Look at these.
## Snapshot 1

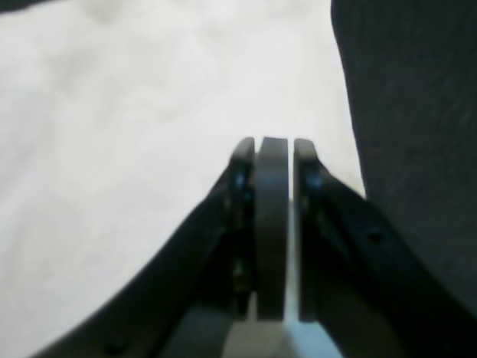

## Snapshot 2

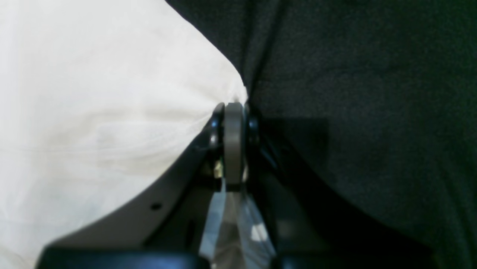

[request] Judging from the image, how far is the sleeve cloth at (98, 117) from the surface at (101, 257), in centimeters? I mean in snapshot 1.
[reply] 4.4
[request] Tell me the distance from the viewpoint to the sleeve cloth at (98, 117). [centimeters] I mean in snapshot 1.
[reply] 13.7
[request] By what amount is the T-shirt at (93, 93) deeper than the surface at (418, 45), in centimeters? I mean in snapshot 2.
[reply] 2.1
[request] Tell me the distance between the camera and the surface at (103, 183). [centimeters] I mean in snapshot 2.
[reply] 13.3
